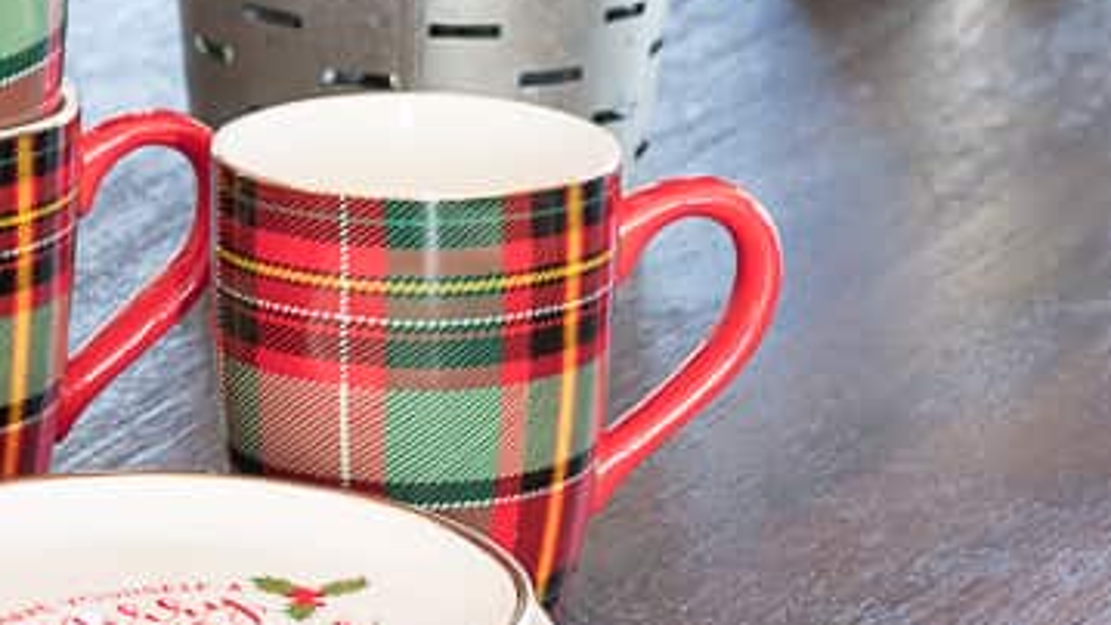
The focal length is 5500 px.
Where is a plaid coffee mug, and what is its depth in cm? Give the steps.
Location: (456, 307)
Endpoints: (215, 245), (728, 375)
Size in pixels = √((728 − 215)² + (375 − 245)²) = 529 px
Physical size ≈ 11.7 cm
Depth = focal length × physical size ÷ size in pixels = 5500 × 11.7 ÷ 529 = 121.6 cm
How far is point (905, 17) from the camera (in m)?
1.722
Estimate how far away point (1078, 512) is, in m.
1.334
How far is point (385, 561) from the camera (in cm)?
118.3
